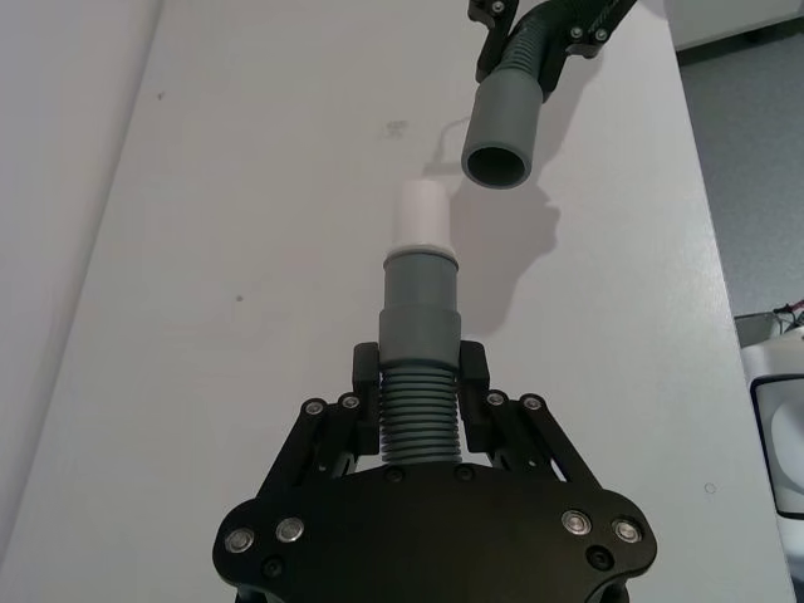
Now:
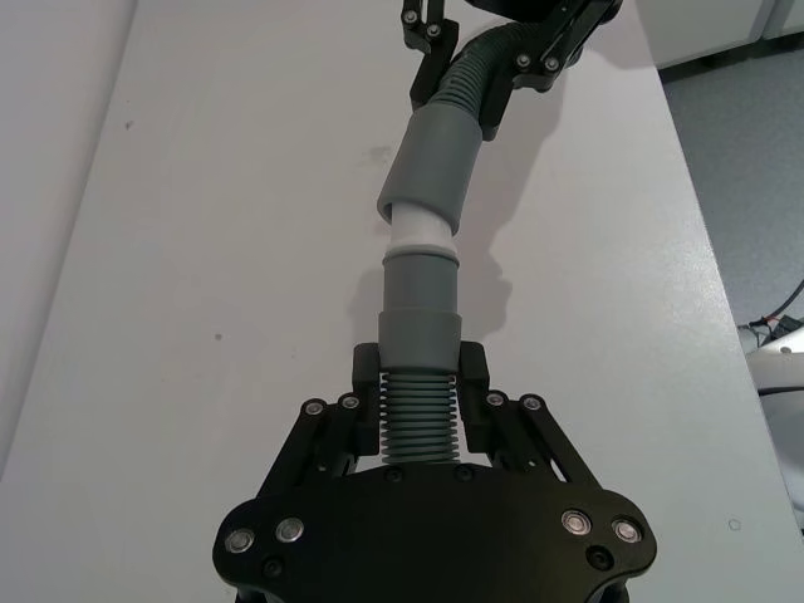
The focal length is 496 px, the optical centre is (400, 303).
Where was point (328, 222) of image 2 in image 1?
[347, 196]
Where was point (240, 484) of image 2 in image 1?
[257, 435]
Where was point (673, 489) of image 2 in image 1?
[660, 458]
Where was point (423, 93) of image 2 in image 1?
moved
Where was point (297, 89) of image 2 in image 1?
[321, 65]
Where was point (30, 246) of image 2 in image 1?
[71, 212]
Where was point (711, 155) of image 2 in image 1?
[749, 135]
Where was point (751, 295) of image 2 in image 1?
[779, 282]
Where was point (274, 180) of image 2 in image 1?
[297, 154]
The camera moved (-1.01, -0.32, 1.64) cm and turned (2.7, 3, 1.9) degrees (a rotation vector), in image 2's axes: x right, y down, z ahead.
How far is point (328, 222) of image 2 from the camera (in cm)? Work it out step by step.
Match in image 1: (347, 196)
Lens distortion: small
Corrected for the turn = (347, 196) rotated by (-2.7, -3, -1.9) degrees = (318, 222)
Disparity in x = 318 - 328 = -10 px
Pixels from centre = 318 - 400 = -82 px
Depth = (focal length × move right - pixels from centre × move ahead) / disparity = (496 × (-1.01) - (-82) × 1.64) / (-10) = (-500.96 - (-134.48)) / (-10) = -366.48 / (-10) = 36.6 cm
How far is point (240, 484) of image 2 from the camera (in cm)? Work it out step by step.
Match in image 1: (257, 435)
Lens distortion: small
Corrected for the turn = (257, 435) rotated by (-2.7, -3, -1.9) degrees = (231, 468)
Disparity in y = 468 - 484 = -16 px
Pixels from centre = 468 - 303 = 165 px
Depth = (focal length × move down - pixels from centre × move ahead) / disparity = (496 × (-0.32) - 165 × 1.64) / (-16) = (-158.72 - 270.6) / (-16) = -429.32 / (-16) = 26.8 cm
